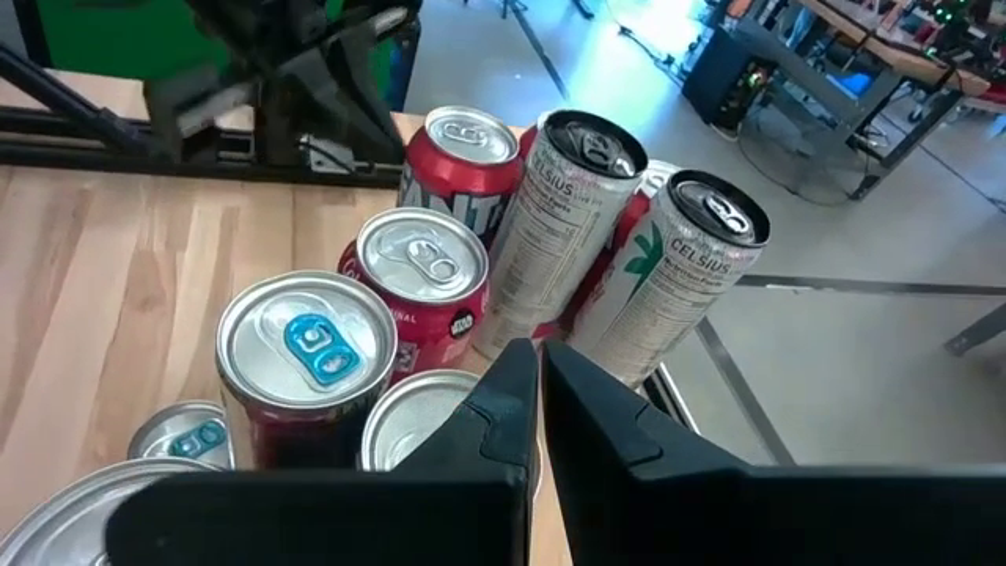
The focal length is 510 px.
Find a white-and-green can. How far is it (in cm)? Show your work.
Location: (697, 242)
Edge pixels: (624, 246), (709, 305)
Size in the image = √((709 − 624)² + (305 − 246)²) = 103 px
Actual size ≈ 5.0 cm
Depth = focal length × actual size / size in the image = 510 × 5.0 / 103 = 24.8 cm
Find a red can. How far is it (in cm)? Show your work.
Location: (417, 258)
Edge pixels: (388, 211), (459, 360)
Size in the image = √((459 − 388)² + (360 − 211)²) = 165 px
Actual size ≈ 7.0 cm
Depth = focal length × actual size / size in the image = 510 × 7.0 / 165 = 21.6 cm
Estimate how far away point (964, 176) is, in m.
3.777
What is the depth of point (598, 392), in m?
0.079
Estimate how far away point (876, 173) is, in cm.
309.0
